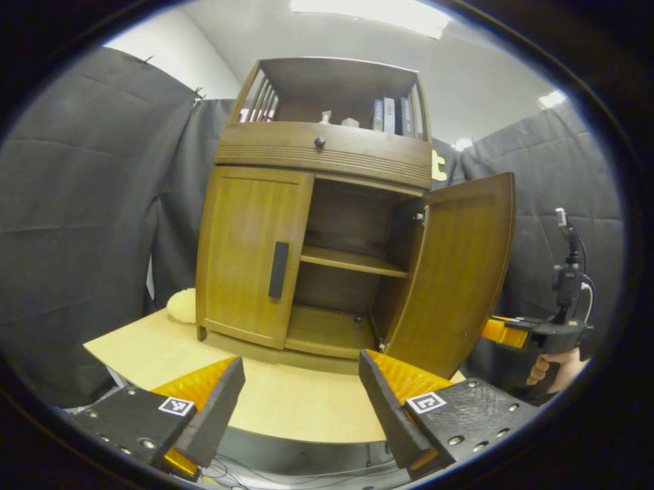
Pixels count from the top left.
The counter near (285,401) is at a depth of 41 cm.
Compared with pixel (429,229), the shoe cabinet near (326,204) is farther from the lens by 43 cm.
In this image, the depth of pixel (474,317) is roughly 27 cm.
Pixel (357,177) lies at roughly 52 cm from the camera.
